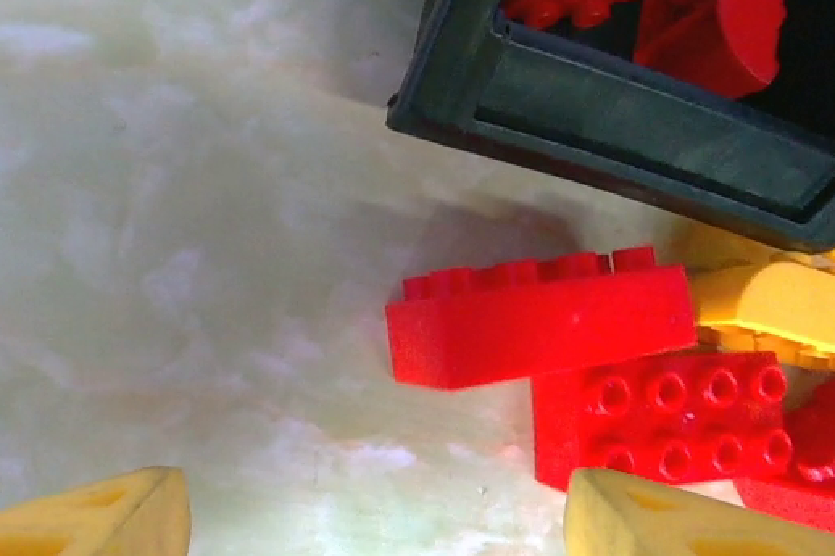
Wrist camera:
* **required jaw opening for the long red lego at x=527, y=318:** 24 mm.
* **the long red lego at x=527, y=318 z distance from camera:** 132 mm.
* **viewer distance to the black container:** 146 mm.
